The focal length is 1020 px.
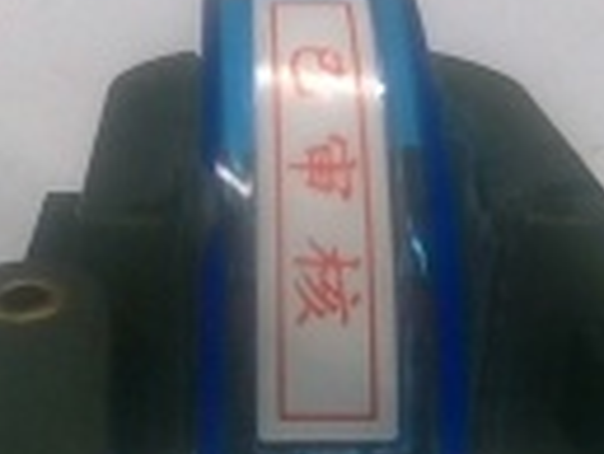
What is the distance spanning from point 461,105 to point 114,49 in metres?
0.267

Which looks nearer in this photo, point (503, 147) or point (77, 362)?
point (77, 362)

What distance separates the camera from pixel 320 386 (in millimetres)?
85

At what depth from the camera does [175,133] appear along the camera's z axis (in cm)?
8.9

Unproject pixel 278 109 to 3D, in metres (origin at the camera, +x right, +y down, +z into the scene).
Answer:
(-0.002, -0.011, 0.091)

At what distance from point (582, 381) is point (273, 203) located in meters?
0.028

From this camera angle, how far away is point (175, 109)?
9.2 cm

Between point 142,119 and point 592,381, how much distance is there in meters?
0.043

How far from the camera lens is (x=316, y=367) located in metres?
0.085

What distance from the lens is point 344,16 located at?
9.6 cm

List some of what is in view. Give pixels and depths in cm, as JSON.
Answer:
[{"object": "blue stamp", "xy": [325, 255], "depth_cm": 8.7}]

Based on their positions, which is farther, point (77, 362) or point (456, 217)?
point (456, 217)

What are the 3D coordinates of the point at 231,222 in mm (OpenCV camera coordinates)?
(-6, -1, 87)

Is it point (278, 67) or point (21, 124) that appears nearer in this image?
point (278, 67)

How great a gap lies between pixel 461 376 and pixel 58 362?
36 mm

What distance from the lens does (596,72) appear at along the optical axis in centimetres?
33.7

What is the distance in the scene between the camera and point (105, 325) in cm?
7.0

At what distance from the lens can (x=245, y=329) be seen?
8.5cm
